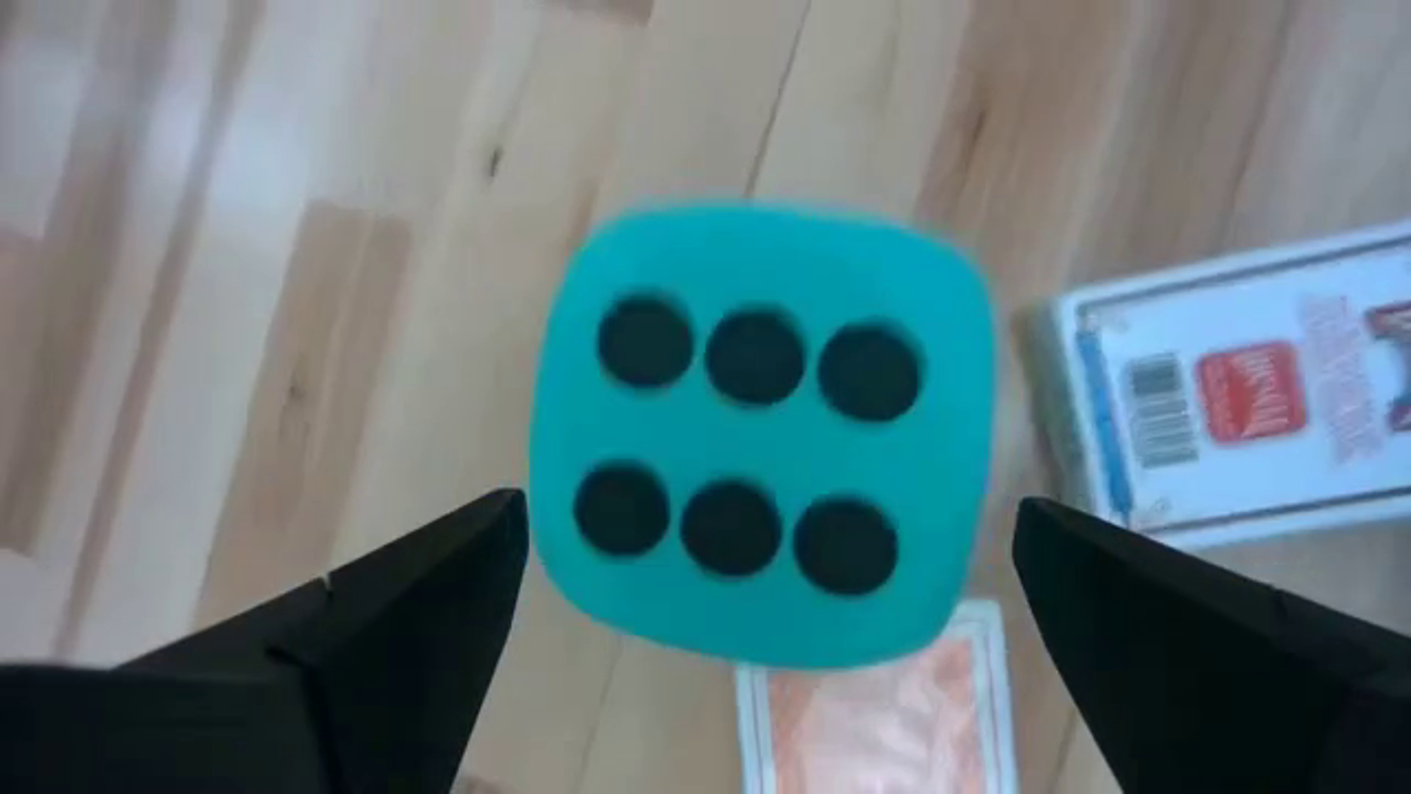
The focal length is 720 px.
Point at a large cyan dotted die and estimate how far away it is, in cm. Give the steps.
Position in the image: (766, 395)
Edge pixels: (733, 658), (788, 211)
Apparent size = √((788 − 733)² + (658 − 211)²) = 450 px
Physical size ≈ 7.0 cm
Depth = focal length × physical size ÷ apparent size = 720 × 7.0 ÷ 450 = 11.2 cm
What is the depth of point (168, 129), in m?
0.226
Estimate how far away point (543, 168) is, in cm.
20.9
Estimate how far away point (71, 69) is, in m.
0.231
